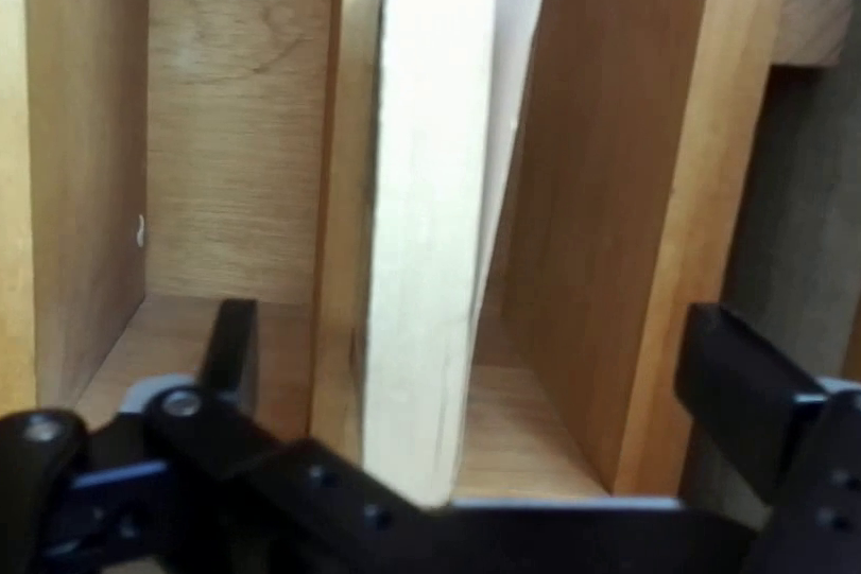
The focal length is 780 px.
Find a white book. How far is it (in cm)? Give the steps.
Pixel: (430, 211)
Edges: (373, 212), (480, 218)
Span in the image = sqrt((480 - 373)^2 + (218 - 212)^2) = 107 px
Actual span ≈ 2.2 cm
Distance = focal length * actual span / span in the image = 780 * 2.2 / 107 = 16.0 cm
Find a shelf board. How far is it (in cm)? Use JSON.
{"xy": [361, 52], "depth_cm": 18.6}
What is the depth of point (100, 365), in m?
0.265
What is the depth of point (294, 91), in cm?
31.6
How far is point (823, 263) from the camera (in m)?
0.201
